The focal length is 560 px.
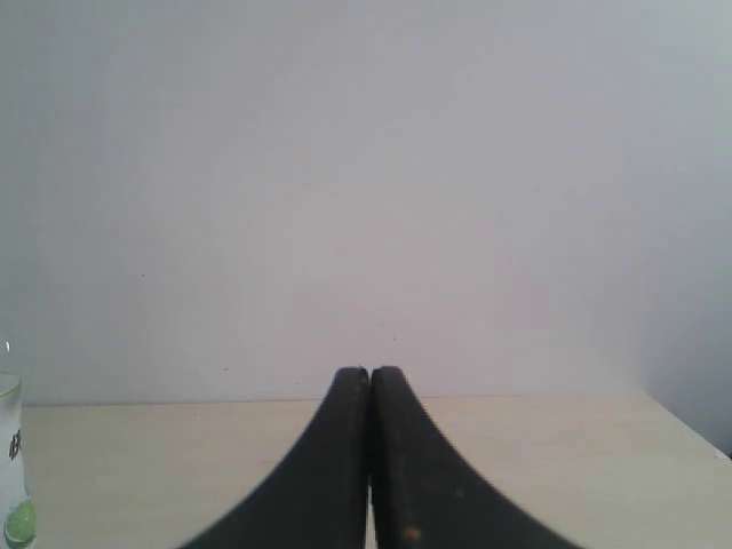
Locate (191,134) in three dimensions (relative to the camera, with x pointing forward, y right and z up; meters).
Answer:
(0.621, -0.190, 0.130)

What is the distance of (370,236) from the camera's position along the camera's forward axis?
0.66 m

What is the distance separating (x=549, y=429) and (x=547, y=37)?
0.44 m

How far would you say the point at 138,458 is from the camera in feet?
1.93

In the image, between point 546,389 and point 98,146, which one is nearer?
point 98,146

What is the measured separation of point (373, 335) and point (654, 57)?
0.45m

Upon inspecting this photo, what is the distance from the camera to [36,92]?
1.971 feet

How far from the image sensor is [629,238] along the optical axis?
0.68 meters

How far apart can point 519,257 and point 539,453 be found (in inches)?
8.72

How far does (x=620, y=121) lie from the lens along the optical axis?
644 millimetres

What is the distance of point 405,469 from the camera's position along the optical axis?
3.09 inches

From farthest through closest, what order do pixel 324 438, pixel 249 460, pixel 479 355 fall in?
1. pixel 479 355
2. pixel 249 460
3. pixel 324 438

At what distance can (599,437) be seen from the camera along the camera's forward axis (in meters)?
0.65

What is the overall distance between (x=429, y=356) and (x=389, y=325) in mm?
67

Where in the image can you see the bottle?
[13,480]

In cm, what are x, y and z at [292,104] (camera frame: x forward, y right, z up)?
(61.8, -7.9, 16.2)

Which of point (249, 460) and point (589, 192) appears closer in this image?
point (249, 460)

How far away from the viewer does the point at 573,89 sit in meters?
0.63
